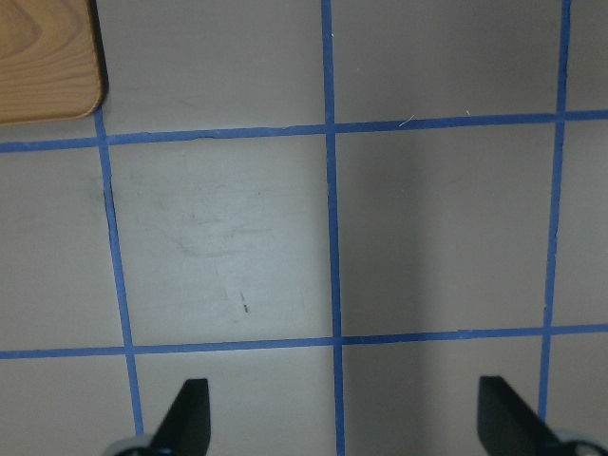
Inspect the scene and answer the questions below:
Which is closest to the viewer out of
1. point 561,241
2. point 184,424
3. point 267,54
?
point 184,424

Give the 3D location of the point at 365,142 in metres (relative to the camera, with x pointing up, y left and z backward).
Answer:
(0.090, -0.060, -0.464)

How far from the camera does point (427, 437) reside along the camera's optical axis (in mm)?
530

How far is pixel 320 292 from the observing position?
1.625ft

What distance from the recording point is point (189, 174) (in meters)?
0.470

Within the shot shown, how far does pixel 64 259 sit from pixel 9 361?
0.480 feet

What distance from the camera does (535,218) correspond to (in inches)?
18.87

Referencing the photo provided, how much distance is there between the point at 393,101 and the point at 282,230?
0.590ft

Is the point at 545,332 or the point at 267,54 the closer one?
the point at 267,54

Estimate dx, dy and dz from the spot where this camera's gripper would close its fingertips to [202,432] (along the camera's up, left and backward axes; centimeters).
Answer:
(-0.6, 4.5, 2.3)

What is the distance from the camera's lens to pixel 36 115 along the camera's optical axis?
45.6cm

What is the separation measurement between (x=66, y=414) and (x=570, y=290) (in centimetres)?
60.7

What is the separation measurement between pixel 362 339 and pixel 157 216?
0.882ft

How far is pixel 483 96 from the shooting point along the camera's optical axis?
0.455m

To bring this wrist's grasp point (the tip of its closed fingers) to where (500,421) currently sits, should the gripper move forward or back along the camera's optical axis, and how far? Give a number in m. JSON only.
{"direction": "back", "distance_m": 0.032}

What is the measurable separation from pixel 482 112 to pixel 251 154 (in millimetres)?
246

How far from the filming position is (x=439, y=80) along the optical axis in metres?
0.452

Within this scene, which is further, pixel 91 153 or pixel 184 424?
pixel 91 153

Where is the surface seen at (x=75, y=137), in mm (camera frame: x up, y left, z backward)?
(95, 246, -463)

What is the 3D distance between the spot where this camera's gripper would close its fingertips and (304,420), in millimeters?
405

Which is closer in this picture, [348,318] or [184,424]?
[184,424]

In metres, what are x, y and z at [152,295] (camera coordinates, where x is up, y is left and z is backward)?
(-0.078, 0.176, -0.496)

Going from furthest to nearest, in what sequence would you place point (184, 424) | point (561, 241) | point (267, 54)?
point (561, 241)
point (267, 54)
point (184, 424)

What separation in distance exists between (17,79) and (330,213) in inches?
13.86

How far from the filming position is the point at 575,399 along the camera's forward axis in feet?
1.707

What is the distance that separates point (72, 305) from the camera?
499 millimetres

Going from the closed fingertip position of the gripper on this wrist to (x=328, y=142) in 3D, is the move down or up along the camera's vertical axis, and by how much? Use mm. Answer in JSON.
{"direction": "up", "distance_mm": 147}
